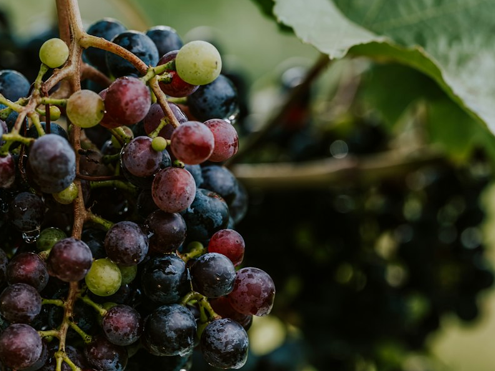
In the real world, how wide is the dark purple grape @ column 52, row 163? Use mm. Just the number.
14
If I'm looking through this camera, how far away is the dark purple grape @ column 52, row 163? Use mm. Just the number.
333
